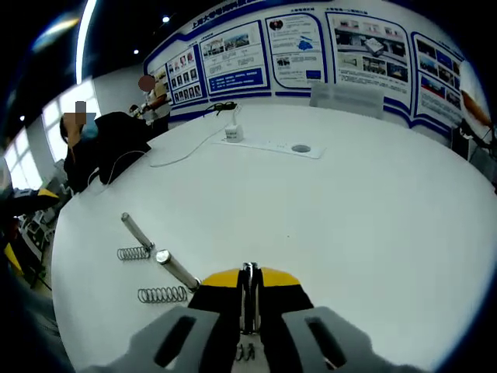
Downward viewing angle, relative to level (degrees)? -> 35
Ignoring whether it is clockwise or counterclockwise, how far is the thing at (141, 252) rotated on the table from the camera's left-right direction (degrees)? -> 11
